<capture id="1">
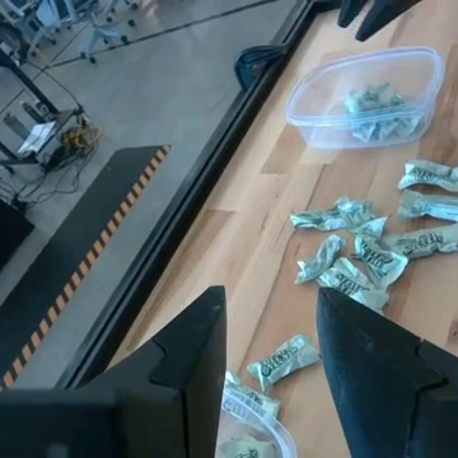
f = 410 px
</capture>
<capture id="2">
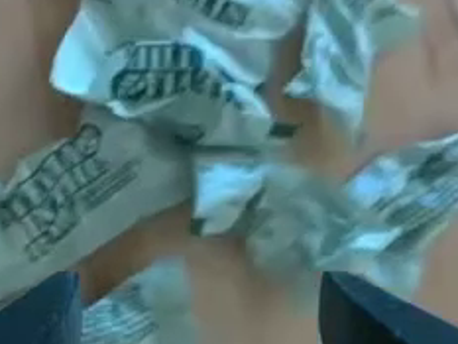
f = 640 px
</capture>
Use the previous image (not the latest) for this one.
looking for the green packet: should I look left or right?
Right
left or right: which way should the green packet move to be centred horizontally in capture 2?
Right
